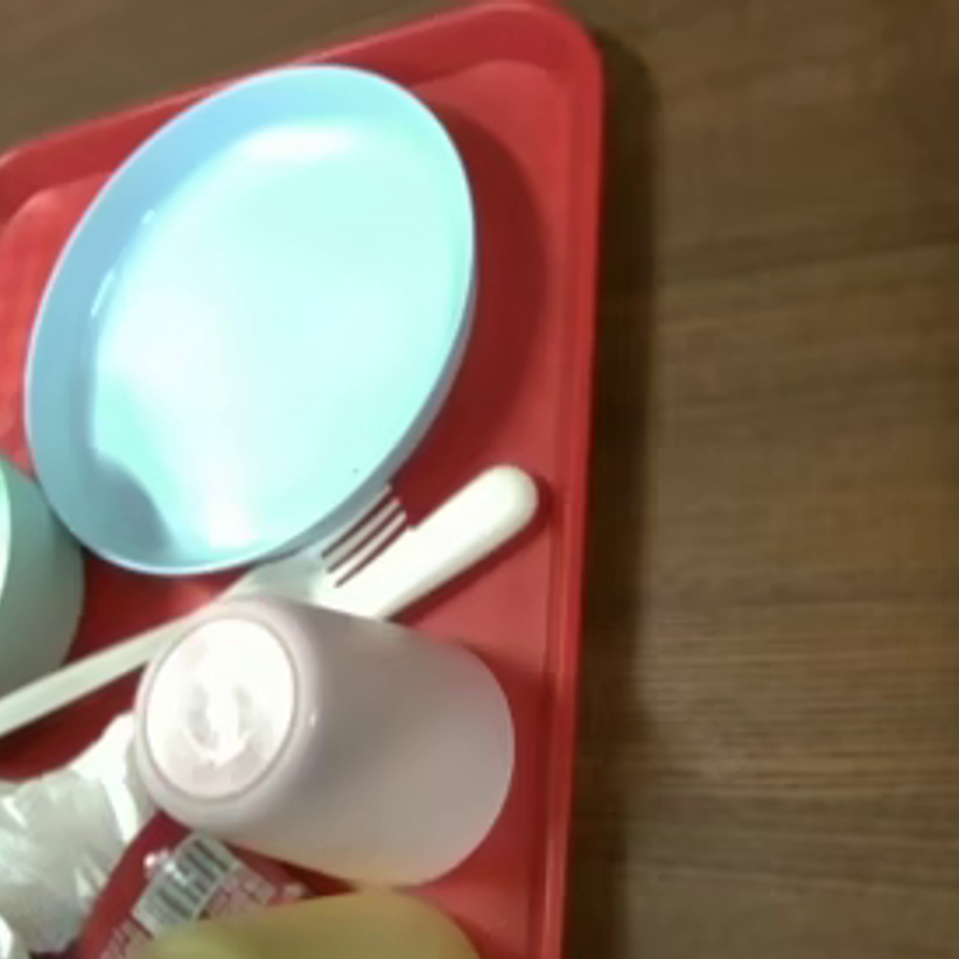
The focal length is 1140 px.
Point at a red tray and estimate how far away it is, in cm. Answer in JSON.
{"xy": [495, 57], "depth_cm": 38.4}
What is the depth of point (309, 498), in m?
0.37
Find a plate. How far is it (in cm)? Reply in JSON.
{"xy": [260, 292], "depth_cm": 40.3}
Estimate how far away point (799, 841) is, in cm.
28.7
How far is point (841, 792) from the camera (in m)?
0.28
